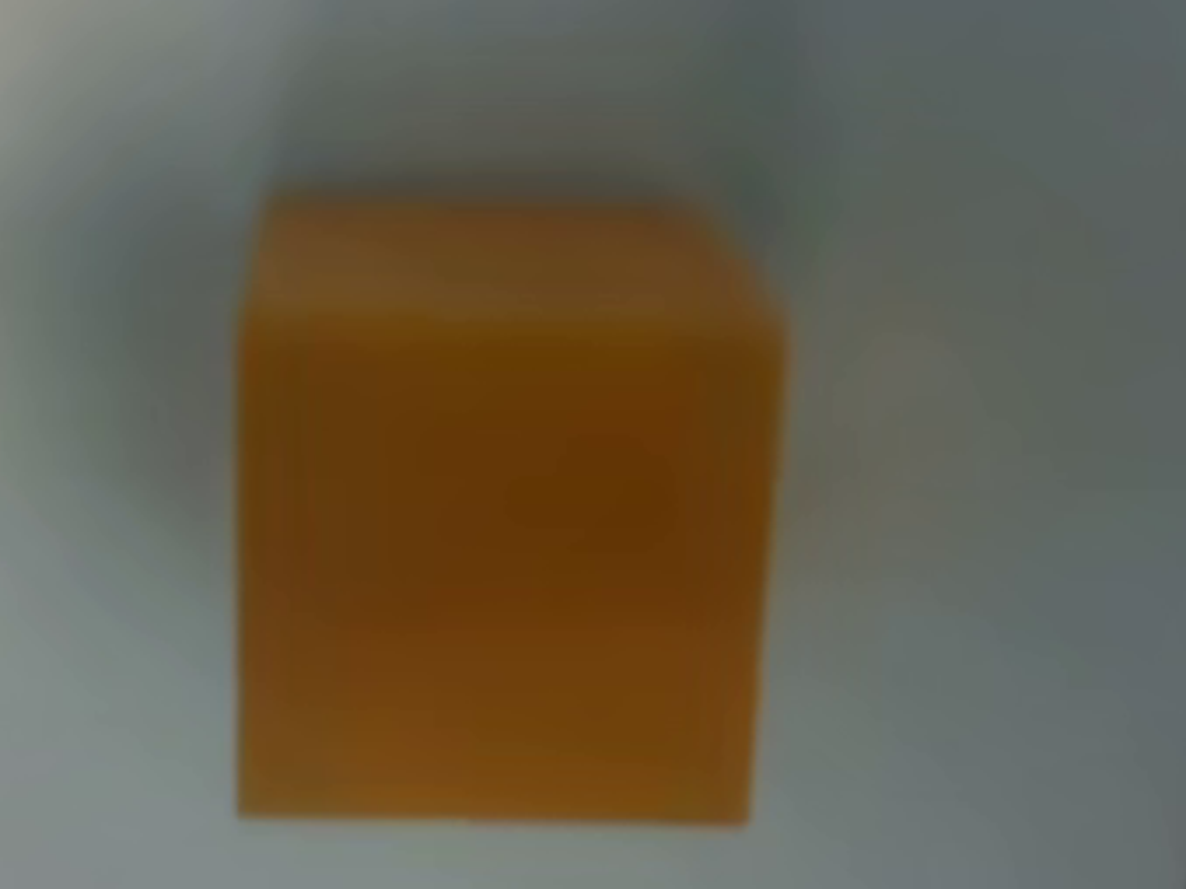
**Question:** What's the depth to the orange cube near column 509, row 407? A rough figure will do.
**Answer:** 15 centimeters

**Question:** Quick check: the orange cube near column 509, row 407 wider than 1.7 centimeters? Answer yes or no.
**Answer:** Yes

